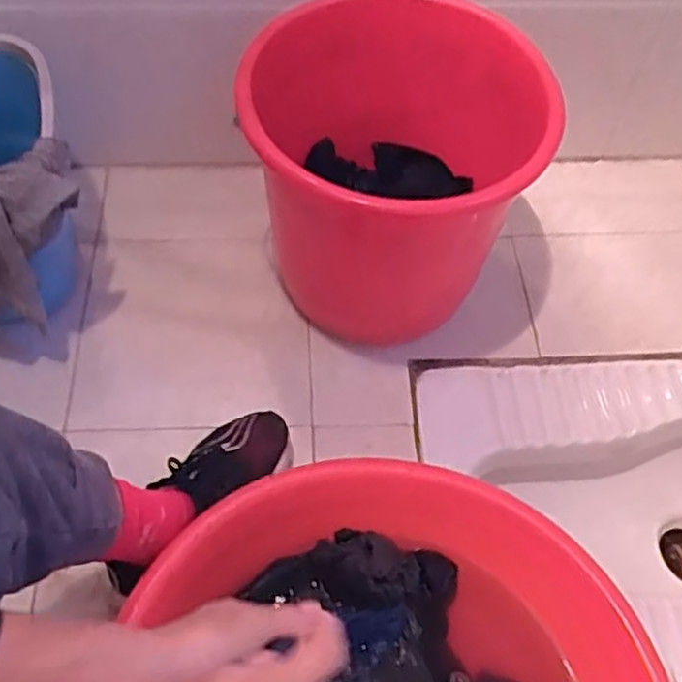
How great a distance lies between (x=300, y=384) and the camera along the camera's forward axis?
0.970 meters

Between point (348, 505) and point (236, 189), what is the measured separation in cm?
61.5

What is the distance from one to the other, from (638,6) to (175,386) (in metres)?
0.812

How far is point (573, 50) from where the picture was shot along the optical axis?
1081mm

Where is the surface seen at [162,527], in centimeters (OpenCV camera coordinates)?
(-17.1, 17.8, 70.1)

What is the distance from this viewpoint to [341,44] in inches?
35.94

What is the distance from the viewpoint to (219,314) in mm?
1039

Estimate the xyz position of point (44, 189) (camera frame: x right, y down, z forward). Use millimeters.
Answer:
(-329, -168, 808)

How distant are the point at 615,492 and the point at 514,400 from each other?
0.669ft

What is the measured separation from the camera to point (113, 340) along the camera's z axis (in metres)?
1.001

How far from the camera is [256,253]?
110.6cm

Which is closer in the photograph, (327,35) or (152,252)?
(327,35)

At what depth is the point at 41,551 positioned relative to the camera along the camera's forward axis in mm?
508

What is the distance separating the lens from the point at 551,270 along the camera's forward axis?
111.3cm

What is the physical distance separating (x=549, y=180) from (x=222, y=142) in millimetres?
523

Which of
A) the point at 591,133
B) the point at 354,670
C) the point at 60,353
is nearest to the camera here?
the point at 354,670

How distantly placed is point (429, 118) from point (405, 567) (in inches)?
24.58

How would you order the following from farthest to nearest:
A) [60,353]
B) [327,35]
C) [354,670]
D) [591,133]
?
[591,133], [60,353], [327,35], [354,670]

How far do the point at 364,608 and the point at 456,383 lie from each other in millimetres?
382

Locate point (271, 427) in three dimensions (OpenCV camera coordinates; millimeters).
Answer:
(-81, 102, 865)

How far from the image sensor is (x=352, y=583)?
71.9 centimetres

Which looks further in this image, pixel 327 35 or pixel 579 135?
pixel 579 135
